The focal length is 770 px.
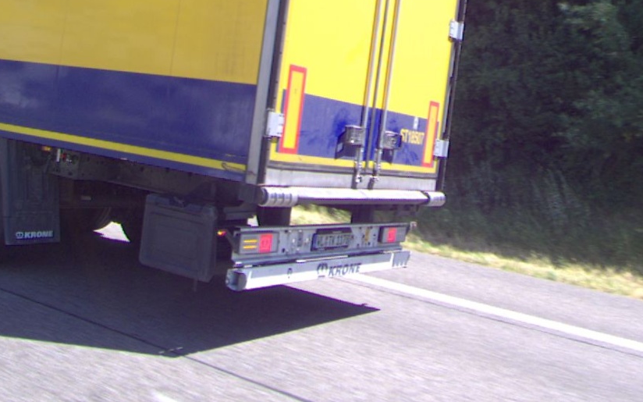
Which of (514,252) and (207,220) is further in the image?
(514,252)

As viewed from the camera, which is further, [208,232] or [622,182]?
[622,182]

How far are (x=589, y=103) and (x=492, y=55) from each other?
339 inches

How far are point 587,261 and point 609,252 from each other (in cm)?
51

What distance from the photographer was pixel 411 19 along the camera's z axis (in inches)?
178

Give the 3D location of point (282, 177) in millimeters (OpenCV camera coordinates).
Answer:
(-226, -141, 4722)

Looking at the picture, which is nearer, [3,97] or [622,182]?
[3,97]

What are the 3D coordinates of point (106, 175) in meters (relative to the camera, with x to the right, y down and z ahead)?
(-1.60, -0.19, 5.88)

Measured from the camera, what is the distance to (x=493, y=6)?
5448 mm

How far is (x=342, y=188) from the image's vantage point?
4.50 metres

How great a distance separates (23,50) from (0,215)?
1.40 m

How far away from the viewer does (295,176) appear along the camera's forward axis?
184 inches

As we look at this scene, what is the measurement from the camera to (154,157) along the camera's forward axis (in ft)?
17.6

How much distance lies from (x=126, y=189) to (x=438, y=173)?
2.47m

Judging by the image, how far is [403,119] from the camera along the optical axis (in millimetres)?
4617

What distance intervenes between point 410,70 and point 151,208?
3848 millimetres

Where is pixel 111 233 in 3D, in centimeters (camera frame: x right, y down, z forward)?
(-156, 23, 590)

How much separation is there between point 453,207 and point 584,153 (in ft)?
34.5

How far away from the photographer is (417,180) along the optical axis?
4.82m

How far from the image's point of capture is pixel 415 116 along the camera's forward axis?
187 inches

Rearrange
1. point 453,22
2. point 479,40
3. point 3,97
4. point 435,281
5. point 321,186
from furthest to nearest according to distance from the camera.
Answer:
point 3,97, point 435,281, point 479,40, point 453,22, point 321,186

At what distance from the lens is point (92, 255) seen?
5773 mm

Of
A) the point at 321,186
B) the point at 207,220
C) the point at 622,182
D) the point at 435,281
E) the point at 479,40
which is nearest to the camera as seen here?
the point at 321,186
